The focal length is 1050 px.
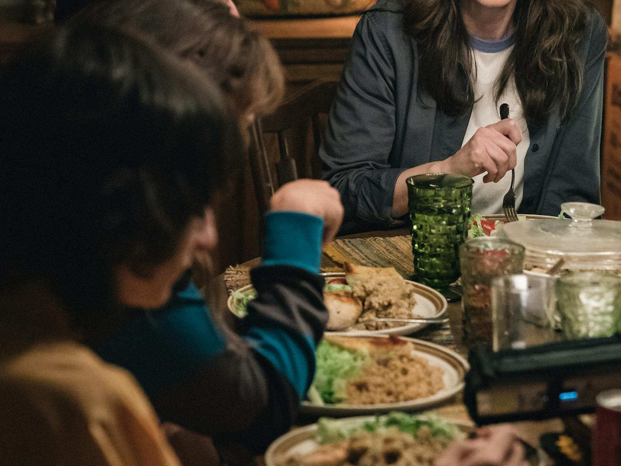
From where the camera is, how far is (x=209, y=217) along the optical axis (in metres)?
1.02

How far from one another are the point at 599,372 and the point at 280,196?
444mm

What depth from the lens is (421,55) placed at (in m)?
2.25

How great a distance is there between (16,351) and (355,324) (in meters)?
0.73

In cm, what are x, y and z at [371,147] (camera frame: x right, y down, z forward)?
(13, -18, 222)

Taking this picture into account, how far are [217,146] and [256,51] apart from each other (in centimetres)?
31

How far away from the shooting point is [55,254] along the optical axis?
90cm

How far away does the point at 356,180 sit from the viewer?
84.0 inches

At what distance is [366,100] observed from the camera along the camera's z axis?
224 cm

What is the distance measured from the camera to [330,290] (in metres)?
1.52

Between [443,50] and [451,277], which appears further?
[443,50]

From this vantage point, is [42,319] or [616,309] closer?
[42,319]

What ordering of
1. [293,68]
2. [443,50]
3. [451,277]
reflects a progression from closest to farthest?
[451,277], [443,50], [293,68]

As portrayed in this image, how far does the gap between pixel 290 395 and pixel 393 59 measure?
124cm

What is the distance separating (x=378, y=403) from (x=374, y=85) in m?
1.14

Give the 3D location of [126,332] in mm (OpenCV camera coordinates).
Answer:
(-192, 103, 1111)

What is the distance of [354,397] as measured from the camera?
1247 millimetres

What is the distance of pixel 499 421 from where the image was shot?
42.0 inches

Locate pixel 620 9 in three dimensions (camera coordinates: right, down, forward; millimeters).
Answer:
(1154, -832, 3835)

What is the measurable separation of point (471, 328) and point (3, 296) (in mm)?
703

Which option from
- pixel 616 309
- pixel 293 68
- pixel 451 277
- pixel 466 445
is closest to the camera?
pixel 466 445

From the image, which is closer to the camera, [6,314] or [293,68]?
[6,314]

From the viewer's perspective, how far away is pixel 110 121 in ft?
2.83
